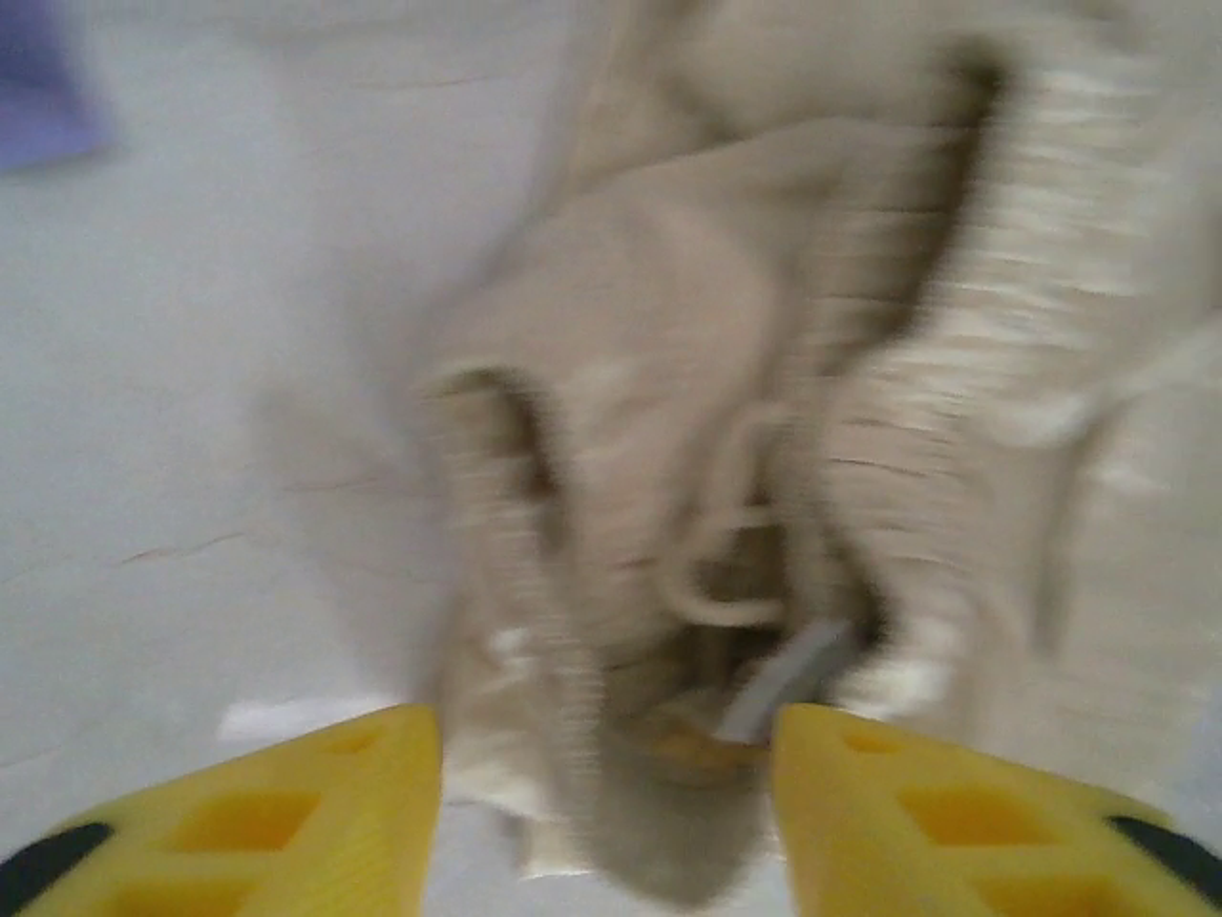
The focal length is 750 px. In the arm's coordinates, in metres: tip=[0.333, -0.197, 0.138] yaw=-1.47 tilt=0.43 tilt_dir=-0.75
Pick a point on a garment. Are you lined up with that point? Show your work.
Garment: pixel (766, 344)
Where the gripper would land: (521, 615)
Gap right in the image ≈ 0.061 m
Gap up in the image ≈ 0.047 m
Image right, in the arm's axes = (cos(yaw), sin(yaw)) = (cos(-1.47), sin(-1.47)) = (0.101, -0.995)
Image up, in the arm's axes = (-sin(yaw), cos(yaw)) = (0.995, 0.101)
Move = gap right × image right + gap up × image up = 0.061 × (0.101, -0.995) + 0.047 × (0.995, 0.101) = (0.053, -0.056) m
Goal = tip + move = (0.333, -0.197) + (0.053, -0.056) = (0.386, -0.253) m
Length of the move = √(0.053² + (-0.056)²) = 0.077 m
Lined up (within 0.02 m)? 0.077 ≥ 0.02, so no
